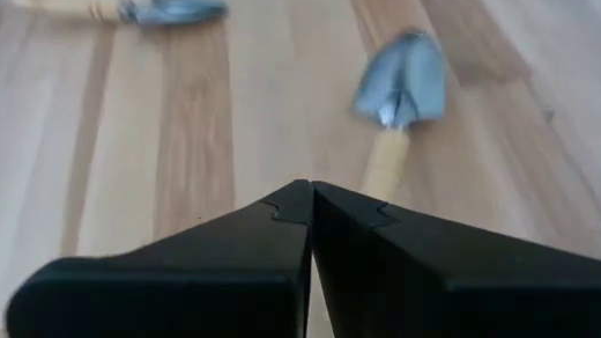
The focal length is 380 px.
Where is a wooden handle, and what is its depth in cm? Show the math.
Location: (384, 173)
Endpoints: (370, 159), (402, 168)
Size in pixels = √((402 − 370)² + (168 − 159)²) = 33 px
True size ≈ 1.6 cm
Depth = focal length × true size ÷ size in pixels = 380 × 1.6 ÷ 33 = 18.4 cm
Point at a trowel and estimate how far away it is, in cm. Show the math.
Location: (399, 101)
Endpoints: (364, 114), (441, 116)
Size in pixels = √((441 − 364)² + (116 − 114)²) = 77 px
True size ≈ 4.0 cm
Depth = focal length × true size ÷ size in pixels = 380 × 4.0 ÷ 77 = 19.7 cm
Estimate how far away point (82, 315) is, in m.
0.03
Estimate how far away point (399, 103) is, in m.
0.20
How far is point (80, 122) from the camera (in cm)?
24.9
